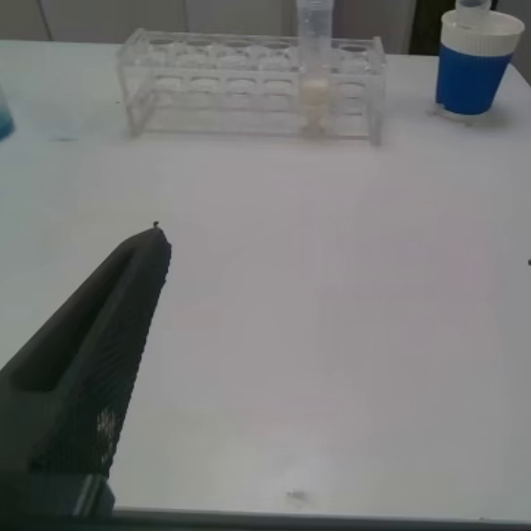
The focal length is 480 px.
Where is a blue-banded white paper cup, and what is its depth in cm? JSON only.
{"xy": [477, 50], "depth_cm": 44.4}
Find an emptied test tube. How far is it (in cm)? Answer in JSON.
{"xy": [316, 64], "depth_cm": 43.2}
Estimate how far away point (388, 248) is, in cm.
34.5
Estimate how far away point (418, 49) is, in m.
1.214
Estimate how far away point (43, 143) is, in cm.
44.2
